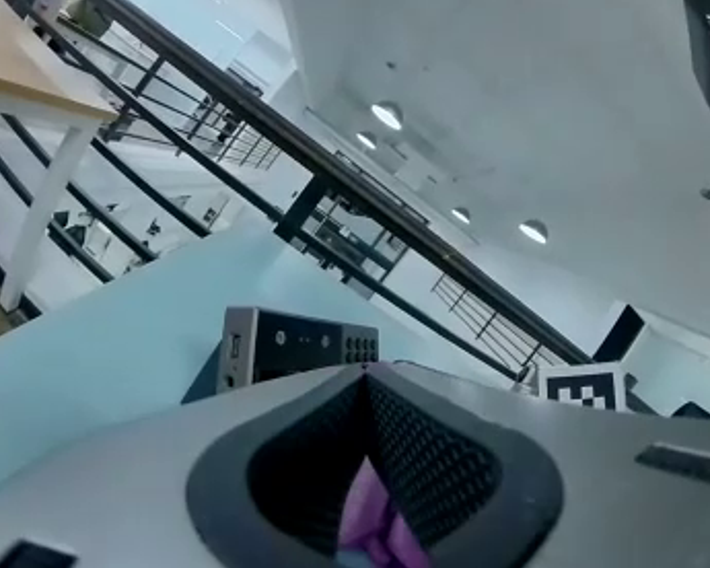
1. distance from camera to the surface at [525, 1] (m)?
1.740 m.
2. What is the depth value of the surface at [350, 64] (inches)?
161.4 in.
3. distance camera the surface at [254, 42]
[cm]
405.4 cm.
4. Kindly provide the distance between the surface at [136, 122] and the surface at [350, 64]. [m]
3.389 m.
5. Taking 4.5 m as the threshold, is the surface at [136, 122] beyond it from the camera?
No.
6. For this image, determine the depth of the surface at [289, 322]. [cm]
20.8 cm.
